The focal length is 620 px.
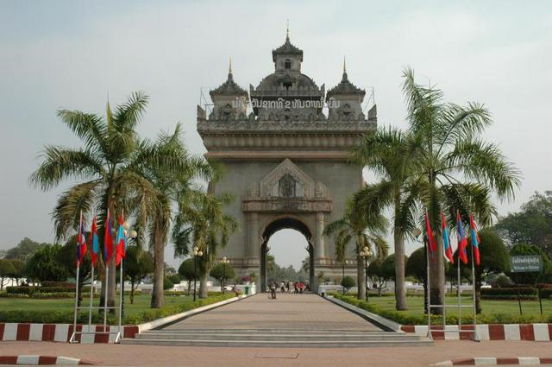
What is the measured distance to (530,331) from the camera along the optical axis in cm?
1517

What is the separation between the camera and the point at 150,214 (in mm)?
17375

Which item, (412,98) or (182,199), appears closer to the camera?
(412,98)

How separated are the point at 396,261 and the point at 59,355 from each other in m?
12.8

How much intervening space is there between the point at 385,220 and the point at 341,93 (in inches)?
1377

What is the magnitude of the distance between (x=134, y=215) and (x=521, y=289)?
83.0 feet

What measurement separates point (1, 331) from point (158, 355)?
523cm

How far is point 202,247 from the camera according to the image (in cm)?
2862

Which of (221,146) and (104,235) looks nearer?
(104,235)

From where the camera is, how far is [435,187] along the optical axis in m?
17.5

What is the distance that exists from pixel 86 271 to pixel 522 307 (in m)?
22.0

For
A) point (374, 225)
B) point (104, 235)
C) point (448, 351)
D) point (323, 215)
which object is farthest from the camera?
point (323, 215)

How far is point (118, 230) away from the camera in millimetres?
16391

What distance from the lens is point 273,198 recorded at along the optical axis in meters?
51.4

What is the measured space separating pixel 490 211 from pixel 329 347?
689 centimetres

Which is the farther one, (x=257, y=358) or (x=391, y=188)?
(x=391, y=188)

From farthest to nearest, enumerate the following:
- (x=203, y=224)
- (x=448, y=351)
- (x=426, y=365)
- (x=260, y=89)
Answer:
(x=260, y=89)
(x=203, y=224)
(x=448, y=351)
(x=426, y=365)

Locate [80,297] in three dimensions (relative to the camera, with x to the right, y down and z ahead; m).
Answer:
(-8.04, 4.68, 25.45)

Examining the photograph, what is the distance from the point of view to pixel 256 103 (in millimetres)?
60188

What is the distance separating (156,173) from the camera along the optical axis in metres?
20.8

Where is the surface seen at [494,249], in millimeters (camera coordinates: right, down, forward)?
(9248, 2809, 26172)

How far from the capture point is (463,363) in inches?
447

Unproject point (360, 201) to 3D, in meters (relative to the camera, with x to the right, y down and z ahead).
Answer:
(2.72, 0.58, 19.81)
